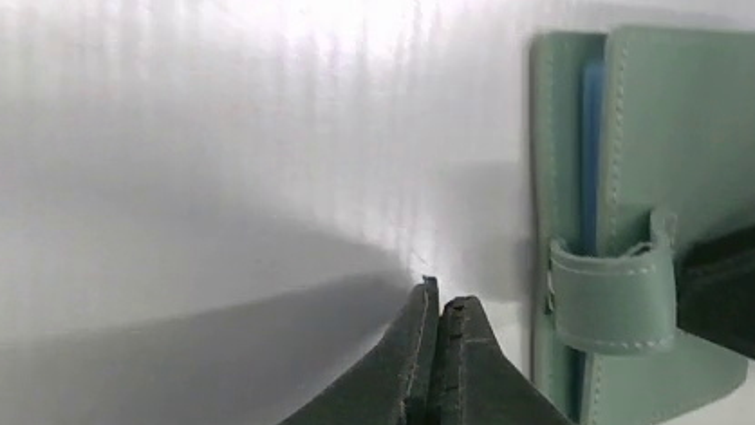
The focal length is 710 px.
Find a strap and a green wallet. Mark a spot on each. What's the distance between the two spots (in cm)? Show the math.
Strap: pixel (613, 304), depth ≈ 14.6 cm
Green wallet: pixel (652, 120), depth ≈ 16.2 cm
Difference in the image plane ≈ 4.2 cm
Depth difference = 16.2 - 14.6 = 1.6 cm
Straight-line distance = √(difference in the image plane² + depth difference²) = √(4.2² + 1.6²) = 4.5 cm
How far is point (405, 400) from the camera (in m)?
0.09
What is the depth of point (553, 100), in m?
0.16
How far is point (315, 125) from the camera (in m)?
0.14
